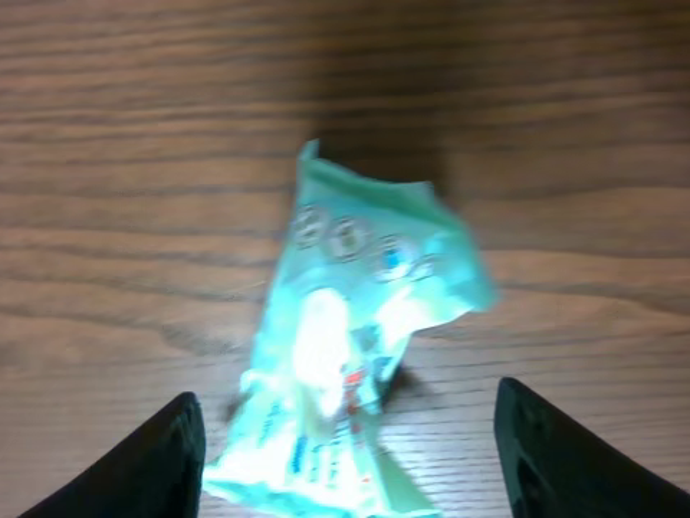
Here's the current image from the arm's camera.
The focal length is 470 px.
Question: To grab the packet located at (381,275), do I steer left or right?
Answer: Right, as far as I can tell.

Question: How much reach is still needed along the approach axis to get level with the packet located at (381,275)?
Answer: Close to 0.045 metres.

